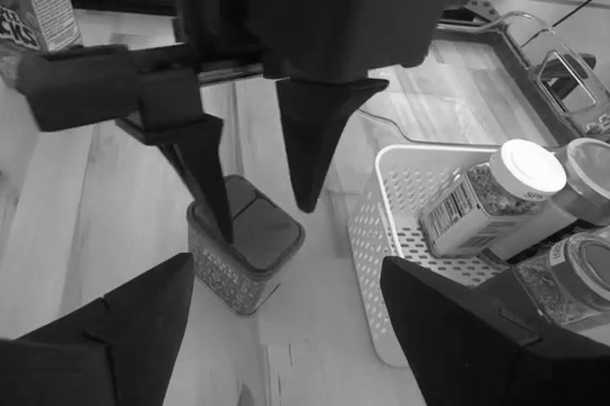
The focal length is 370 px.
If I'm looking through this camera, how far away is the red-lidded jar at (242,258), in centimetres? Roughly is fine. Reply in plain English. The red-lidded jar at (242,258) lies at roughly 21cm from the camera.
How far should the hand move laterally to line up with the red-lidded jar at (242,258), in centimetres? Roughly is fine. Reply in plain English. Lining my fingers up with the red-lidded jar at (242,258) takes a sideways move of 2cm left.
